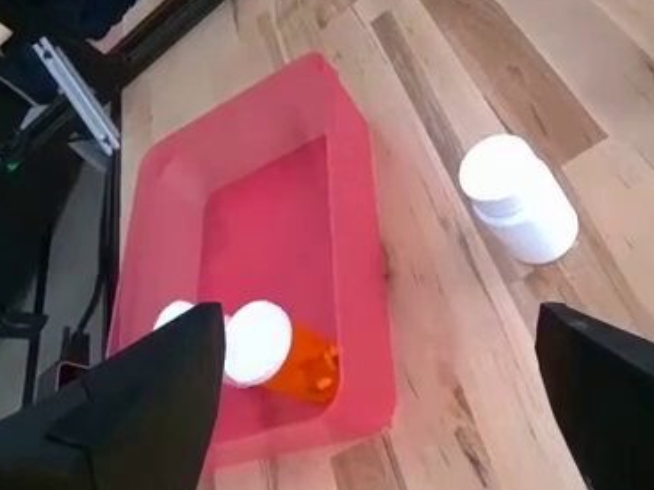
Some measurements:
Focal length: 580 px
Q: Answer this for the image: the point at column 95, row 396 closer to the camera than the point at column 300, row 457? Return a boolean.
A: True
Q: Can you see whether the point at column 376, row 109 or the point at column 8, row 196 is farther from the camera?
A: The point at column 8, row 196.
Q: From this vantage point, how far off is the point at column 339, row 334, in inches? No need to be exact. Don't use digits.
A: Eleven inches.
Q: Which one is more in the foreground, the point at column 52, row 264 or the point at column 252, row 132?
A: The point at column 252, row 132.
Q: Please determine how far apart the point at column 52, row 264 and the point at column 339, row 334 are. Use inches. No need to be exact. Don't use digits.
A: One hundred three inches.
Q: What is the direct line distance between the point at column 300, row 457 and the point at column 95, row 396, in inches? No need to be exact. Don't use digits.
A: Twelve inches.
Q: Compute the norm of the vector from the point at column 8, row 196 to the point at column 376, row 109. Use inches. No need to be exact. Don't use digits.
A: One hundred inches.
